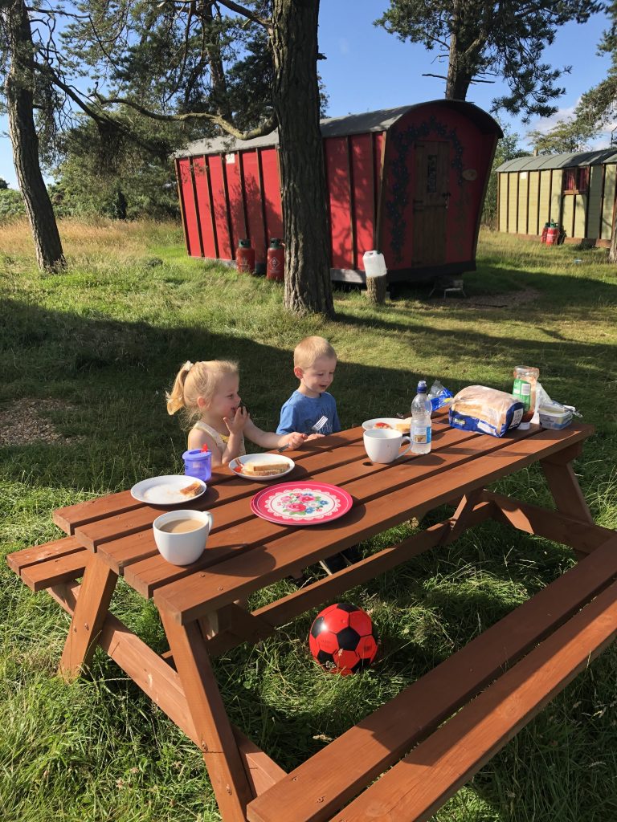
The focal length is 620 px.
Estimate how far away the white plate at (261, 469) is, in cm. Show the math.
Edges: (228, 467), (294, 467)
Physical size ≈ 26.4 cm
Size in the image = 294 - 228 = 66 px
Distance = focal length · physical size / size in the image = 620 · 26.4 / 66 = 248.0 cm
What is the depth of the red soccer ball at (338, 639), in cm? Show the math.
Edges: (342, 603), (342, 676)
Physical size ≈ 29.5 cm
Size in the image = 676 - 603 = 73 px
Distance = focal length · physical size / size in the image = 620 · 29.5 / 73 = 250.5 cm
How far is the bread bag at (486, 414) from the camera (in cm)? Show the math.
Edges: (449, 403), (522, 418)
Physical size ≈ 34.6 cm
Size in the image = √((522 - 449)² + (418 - 403)²) = 75 px
Distance = focal length · physical size / size in the image = 620 · 34.6 / 75 = 286.0 cm
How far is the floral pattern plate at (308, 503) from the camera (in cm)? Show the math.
Edges: (250, 503), (353, 503)
Physical size ≈ 35.1 cm
Size in the image = 353 - 250 = 103 px
Distance = focal length · physical size / size in the image = 620 · 35.1 / 103 = 211.3 cm
